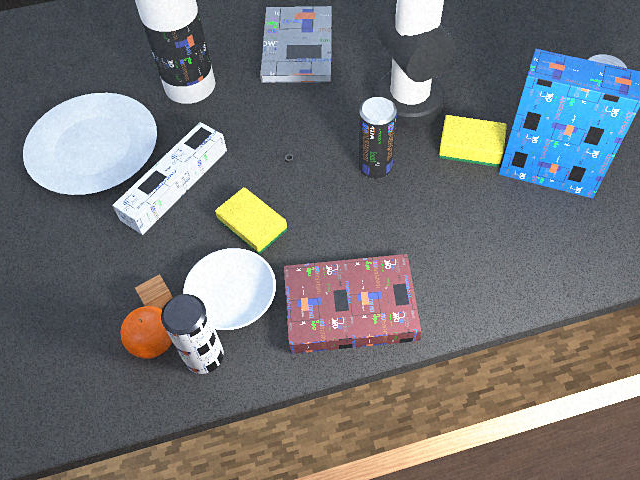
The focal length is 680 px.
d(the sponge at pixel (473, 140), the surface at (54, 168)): 66.2 centimeters
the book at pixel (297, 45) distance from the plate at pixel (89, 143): 39.4 centimeters
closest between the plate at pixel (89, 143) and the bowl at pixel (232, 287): the bowl
